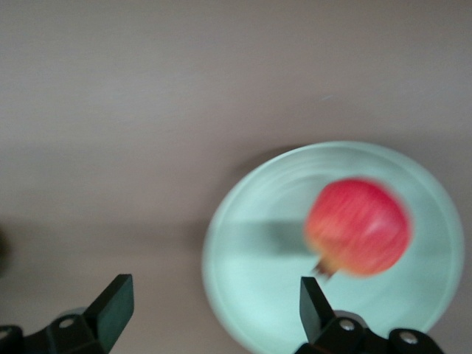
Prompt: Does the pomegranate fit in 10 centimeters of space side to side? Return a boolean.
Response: true

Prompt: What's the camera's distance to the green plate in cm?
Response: 28.8 centimeters

